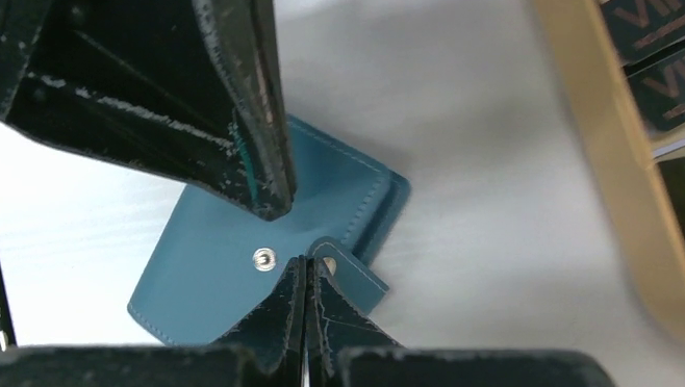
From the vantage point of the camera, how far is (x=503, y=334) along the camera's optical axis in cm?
17.9

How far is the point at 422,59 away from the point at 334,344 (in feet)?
0.44

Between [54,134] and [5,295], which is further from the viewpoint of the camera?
[5,295]

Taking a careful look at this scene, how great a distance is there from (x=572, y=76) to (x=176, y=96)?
5.11 inches

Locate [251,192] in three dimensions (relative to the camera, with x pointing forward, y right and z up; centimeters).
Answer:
(13.4, -2.7, 0.0)

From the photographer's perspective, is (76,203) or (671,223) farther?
(76,203)

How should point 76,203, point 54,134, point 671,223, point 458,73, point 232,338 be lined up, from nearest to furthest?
point 232,338 → point 54,134 → point 671,223 → point 458,73 → point 76,203

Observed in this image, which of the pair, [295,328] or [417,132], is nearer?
[295,328]

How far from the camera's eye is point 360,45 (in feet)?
0.60

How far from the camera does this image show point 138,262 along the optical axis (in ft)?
0.65

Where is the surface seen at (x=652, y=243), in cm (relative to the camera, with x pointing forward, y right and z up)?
(14.3, 9.5, -1.6)

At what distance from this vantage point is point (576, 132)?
0.574 feet

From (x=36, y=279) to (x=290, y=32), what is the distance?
165 millimetres

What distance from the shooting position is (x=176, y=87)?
10.5cm

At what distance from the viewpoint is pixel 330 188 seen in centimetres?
17.2

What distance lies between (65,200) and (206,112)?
13.4cm

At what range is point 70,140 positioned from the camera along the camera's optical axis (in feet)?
0.35

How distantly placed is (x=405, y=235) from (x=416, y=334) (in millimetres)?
41

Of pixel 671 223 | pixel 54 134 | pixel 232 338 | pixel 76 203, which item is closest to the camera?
pixel 232 338

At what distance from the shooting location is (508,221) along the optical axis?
0.18 meters

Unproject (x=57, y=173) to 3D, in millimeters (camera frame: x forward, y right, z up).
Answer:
(201, -133, 10)

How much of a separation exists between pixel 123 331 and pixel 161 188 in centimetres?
6.9

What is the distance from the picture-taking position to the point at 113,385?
31 mm
